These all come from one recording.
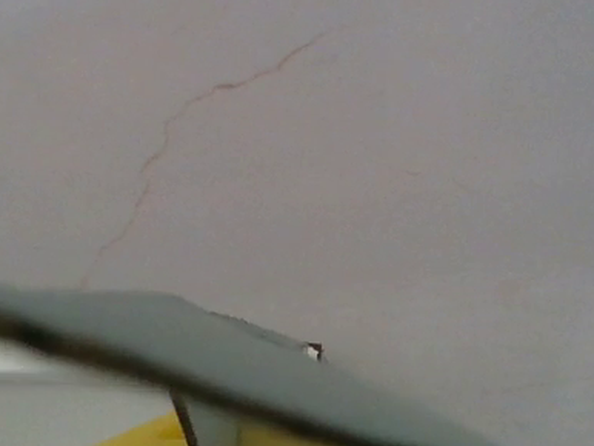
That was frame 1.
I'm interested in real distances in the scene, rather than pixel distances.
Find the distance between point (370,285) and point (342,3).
About 11.4cm
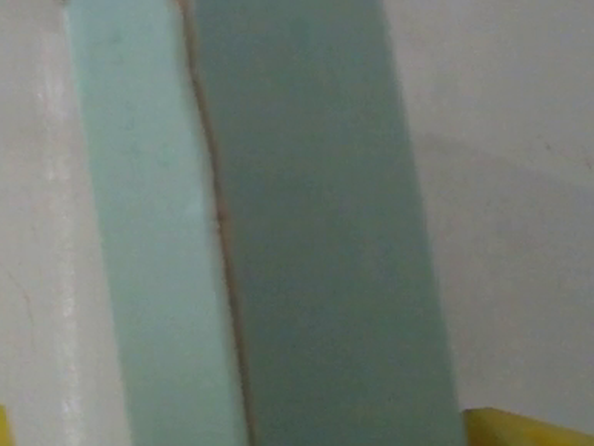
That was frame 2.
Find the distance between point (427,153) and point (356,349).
About 14.0cm
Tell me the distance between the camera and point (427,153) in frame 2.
About 19.8cm
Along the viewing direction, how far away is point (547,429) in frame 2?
About 8.8cm
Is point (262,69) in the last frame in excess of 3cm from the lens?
Yep
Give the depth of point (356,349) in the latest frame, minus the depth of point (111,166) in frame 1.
-16.7cm
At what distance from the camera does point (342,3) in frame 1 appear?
About 24.3cm
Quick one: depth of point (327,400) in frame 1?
About 19.3cm
